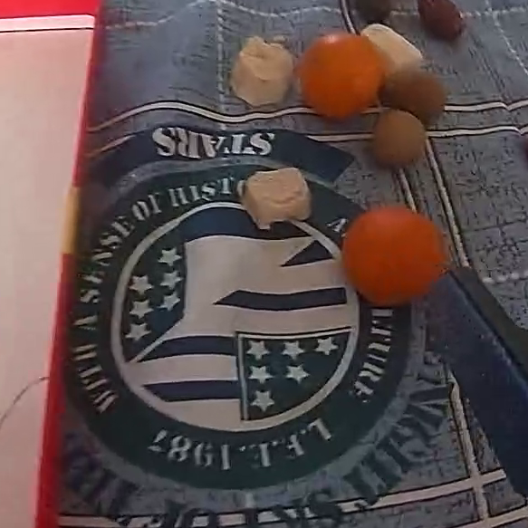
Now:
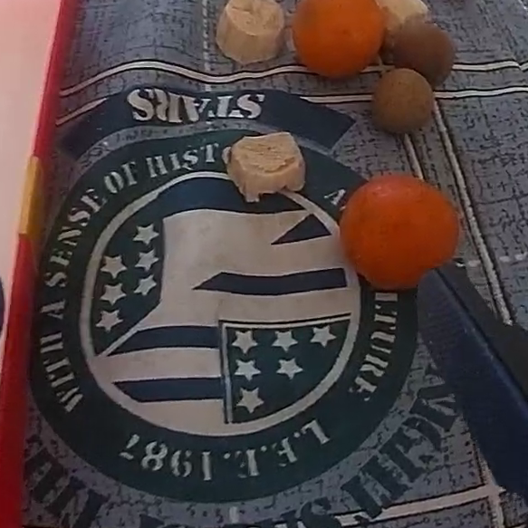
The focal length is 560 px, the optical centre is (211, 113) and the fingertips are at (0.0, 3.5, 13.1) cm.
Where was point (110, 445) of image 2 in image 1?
[140, 439]
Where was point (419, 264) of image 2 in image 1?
[412, 284]
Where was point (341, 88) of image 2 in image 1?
[343, 128]
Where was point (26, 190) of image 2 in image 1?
[65, 218]
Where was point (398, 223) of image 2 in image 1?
[393, 248]
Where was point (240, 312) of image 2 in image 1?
[254, 324]
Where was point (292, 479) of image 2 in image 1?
[299, 470]
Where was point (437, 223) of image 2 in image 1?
[428, 248]
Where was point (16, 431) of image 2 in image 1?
[54, 429]
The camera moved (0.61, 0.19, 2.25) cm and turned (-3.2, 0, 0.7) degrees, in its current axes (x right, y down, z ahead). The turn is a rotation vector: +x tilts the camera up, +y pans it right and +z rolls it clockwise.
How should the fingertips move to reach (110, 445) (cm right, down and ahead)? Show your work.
Match in image 1: (140, 439)
Lens distortion: large, but it mostly cancels out here
Corrected for the turn = (140, 439) rotated by (3.2, 0, -0.7) degrees = (146, 399)
Disparity in y = 399 − 445 = -46 px
Pixels from centre = 399 − 113 = 286 px
Depth = (focal length × move down − pixels from centre × move ahead) / disparity = (560 × 0.19 − 286 × 2.25) / (-46) = (106.4 − 643.5) / (-46) = -537.1 / (-46) = 11.7 cm
Right of the camera ≈ -2.4 cm
Down from the camera ≈ 8.0 cm
From the fingertips = (right, down, depth) − fingertips = (-2.4, 8.0, 11.7) − (0.0, 3.5, 13.1) = (-2.4, 4.5, -1.4) cm
Between the fingers? no
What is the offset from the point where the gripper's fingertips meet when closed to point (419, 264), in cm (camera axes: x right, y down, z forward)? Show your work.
Match in image 1: (412, 284)
Lens distortion: too large to triangulate
Depth by eye ≈ 13.7 cm
Right of the camera ≈ 5.5 cm
Down from the camera ≈ 4.0 cm
From the fingertips = (right, down, depth) − fingertips = (5.5, 4.0, 13.7) − (0.0, 3.5, 13.1) = (5.5, 0.5, 0.6) cm
Between the fingers? no
